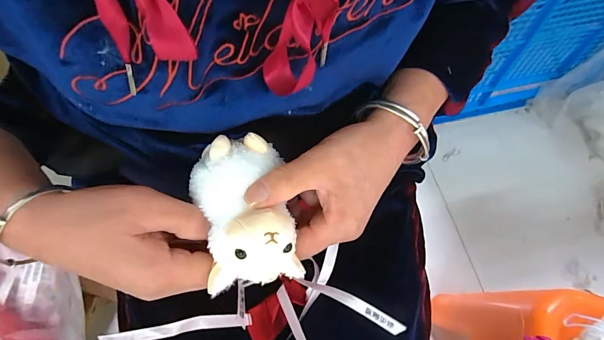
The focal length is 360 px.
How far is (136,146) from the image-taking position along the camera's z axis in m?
0.297

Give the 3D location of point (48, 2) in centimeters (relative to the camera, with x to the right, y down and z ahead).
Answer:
(-13.0, -8.6, 18.4)

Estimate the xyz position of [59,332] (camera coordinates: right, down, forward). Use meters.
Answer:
(-0.292, 0.196, 0.434)

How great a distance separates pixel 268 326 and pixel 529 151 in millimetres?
839

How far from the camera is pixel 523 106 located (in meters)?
0.930

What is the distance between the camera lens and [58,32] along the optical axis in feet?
0.643

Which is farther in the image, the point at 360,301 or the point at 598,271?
the point at 598,271

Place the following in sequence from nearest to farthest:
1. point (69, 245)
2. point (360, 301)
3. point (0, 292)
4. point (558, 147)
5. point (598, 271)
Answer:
point (69, 245) → point (360, 301) → point (0, 292) → point (598, 271) → point (558, 147)

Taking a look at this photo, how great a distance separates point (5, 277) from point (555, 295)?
66.2 centimetres

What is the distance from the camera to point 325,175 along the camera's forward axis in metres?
0.251

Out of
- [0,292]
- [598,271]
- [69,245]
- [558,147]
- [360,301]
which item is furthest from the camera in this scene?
[558,147]

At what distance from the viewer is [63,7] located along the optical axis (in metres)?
0.188

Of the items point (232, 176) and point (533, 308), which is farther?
point (533, 308)

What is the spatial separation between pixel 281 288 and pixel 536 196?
0.766 meters

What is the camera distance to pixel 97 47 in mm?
205

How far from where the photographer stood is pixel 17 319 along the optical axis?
0.402 m

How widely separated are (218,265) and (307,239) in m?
0.068

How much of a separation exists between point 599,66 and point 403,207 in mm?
748

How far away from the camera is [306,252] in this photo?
27.0 cm

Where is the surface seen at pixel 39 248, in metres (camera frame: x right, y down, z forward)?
(-0.159, 0.048, 0.218)

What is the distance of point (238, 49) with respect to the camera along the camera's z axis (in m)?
0.220

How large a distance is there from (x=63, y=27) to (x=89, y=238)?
12.0cm
